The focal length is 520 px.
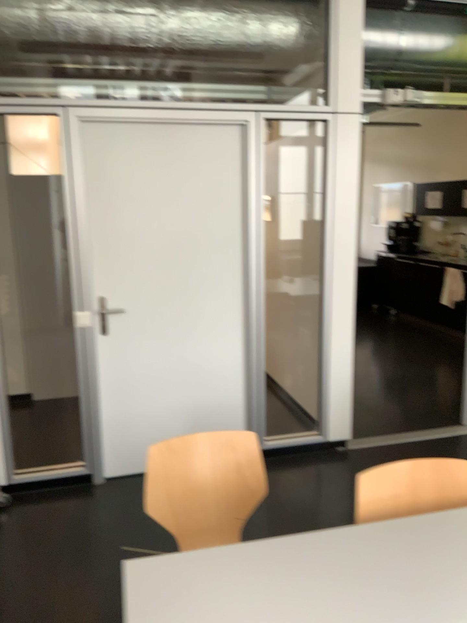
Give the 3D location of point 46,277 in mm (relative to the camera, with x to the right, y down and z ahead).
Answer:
(-1560, -228, 4387)

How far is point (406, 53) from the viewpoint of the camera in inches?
140

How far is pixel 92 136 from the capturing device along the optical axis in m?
2.81

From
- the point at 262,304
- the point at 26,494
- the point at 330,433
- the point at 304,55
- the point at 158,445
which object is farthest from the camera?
the point at 262,304

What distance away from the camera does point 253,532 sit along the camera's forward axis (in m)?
2.53

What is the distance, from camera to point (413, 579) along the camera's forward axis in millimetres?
1279

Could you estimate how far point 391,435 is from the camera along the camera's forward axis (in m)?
3.75

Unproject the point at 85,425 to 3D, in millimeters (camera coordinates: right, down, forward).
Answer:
(-870, 715, 3092)

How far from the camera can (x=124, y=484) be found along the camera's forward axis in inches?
123

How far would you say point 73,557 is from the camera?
8.17 feet

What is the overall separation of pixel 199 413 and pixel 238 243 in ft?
3.55

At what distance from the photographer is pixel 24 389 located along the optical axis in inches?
177

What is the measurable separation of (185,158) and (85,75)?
33.1 inches

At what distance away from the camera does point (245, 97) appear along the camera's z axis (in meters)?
3.42

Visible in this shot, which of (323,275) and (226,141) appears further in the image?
(323,275)

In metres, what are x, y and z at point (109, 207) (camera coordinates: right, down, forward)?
(-0.69, -0.54, 2.92)

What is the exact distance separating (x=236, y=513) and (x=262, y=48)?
8.89 feet

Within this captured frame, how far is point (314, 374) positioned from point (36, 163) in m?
2.76

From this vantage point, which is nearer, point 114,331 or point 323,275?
point 114,331

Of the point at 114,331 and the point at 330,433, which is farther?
the point at 330,433

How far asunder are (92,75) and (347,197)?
172 cm

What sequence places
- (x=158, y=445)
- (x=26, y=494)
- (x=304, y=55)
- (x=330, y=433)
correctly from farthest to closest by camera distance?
(x=330, y=433), (x=304, y=55), (x=26, y=494), (x=158, y=445)

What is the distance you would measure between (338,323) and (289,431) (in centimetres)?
95
